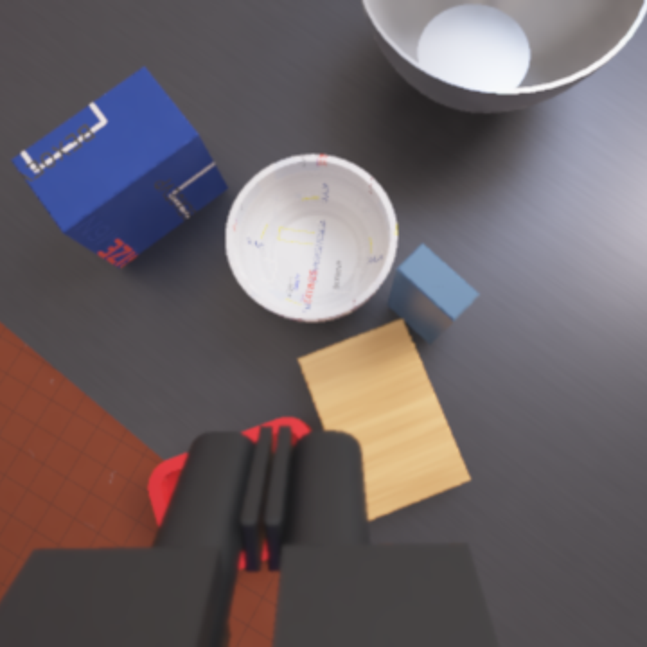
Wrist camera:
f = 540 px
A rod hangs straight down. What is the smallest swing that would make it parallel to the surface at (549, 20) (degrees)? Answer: 38 deg
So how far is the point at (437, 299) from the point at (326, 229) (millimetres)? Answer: 102 millimeters
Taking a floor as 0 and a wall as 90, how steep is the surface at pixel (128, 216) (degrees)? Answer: 90 deg
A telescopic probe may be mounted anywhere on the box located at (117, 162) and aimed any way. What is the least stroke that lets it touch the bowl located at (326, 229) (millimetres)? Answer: 24 millimeters
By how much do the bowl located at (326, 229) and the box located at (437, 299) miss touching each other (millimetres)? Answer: 6 millimeters
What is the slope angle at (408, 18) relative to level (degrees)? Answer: 51 deg
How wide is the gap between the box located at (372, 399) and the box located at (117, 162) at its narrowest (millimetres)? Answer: 108 millimeters
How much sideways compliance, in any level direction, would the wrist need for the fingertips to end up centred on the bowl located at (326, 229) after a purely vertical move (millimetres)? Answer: 95 millimeters
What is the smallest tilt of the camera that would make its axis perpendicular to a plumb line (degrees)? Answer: 79 deg
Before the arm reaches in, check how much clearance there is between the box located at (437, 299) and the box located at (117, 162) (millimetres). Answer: 115 millimeters
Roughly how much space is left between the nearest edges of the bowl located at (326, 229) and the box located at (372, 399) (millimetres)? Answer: 13 millimeters
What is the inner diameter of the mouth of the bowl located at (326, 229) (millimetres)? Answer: 79 millimeters
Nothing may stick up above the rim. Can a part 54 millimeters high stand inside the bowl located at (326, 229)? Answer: No
